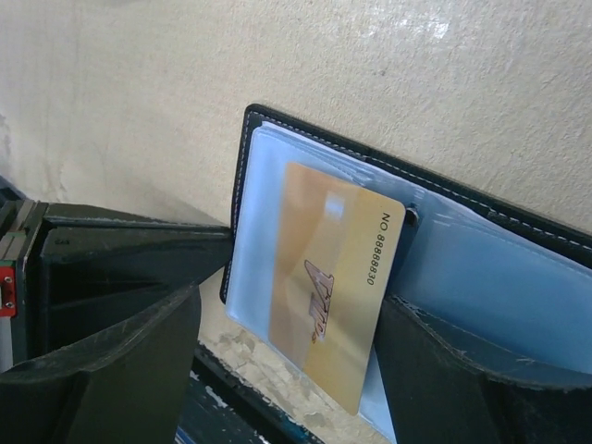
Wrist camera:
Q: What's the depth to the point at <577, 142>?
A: 10.5 centimeters
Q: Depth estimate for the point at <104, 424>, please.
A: 7.0 centimeters
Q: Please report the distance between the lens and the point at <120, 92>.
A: 22.6 centimeters
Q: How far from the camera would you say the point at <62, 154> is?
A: 29.4 centimeters
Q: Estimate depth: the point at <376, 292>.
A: 13.4 centimeters
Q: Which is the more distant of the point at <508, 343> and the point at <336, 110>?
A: The point at <336, 110>
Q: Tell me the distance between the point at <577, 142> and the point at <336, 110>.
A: 7.4 centimeters
